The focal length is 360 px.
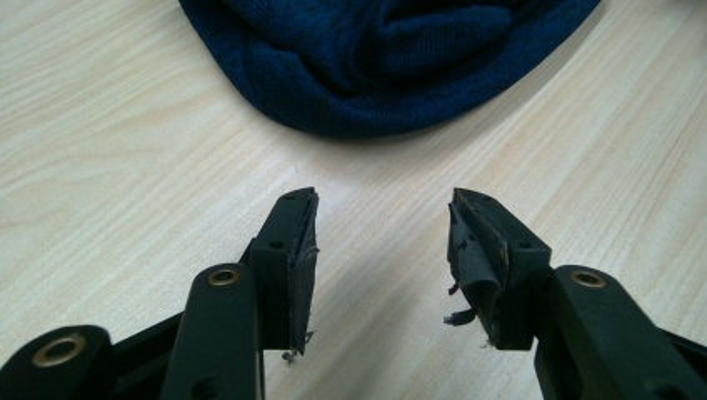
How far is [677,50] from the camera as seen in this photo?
7.91 inches

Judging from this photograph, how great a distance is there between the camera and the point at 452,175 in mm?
152

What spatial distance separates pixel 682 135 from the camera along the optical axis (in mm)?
170

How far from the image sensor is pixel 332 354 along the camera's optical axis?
0.116 meters

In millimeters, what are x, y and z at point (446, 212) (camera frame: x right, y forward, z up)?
(36, 143, -5)

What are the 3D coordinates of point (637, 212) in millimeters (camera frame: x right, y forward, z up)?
(117, 148, -5)

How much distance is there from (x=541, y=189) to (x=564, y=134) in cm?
3.6

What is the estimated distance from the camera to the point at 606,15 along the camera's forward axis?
0.213m

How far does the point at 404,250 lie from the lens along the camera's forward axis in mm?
135

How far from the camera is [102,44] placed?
0.585 feet

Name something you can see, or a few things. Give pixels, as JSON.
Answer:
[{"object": "garment", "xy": [376, 57]}]

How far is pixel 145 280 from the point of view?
124 mm

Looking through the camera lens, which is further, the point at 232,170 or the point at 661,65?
the point at 661,65

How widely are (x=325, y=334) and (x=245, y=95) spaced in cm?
10.9

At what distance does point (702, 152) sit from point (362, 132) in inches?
6.20

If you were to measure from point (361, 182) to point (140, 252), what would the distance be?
0.085 metres

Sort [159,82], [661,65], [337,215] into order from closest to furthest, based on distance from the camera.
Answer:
[337,215]
[159,82]
[661,65]

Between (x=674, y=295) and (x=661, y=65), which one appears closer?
(x=674, y=295)
